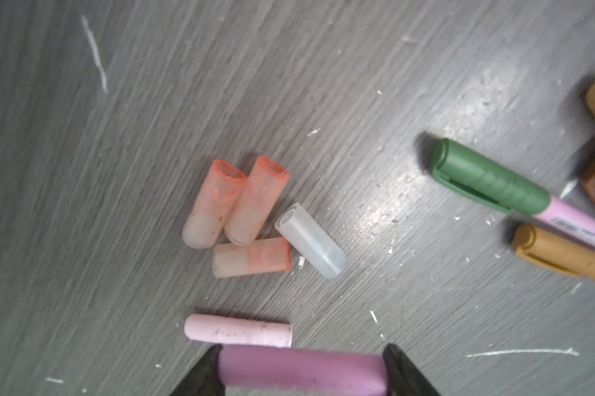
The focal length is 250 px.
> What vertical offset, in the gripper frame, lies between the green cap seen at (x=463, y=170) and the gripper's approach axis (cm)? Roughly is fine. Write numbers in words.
Up six centimetres
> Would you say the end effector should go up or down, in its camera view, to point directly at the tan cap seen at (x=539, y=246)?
Up
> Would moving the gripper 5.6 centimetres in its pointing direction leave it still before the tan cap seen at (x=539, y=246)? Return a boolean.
False
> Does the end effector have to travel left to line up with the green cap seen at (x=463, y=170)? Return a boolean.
False
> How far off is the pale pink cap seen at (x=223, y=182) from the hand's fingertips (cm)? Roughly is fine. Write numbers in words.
Seven centimetres
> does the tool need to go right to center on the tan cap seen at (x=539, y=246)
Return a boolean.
True
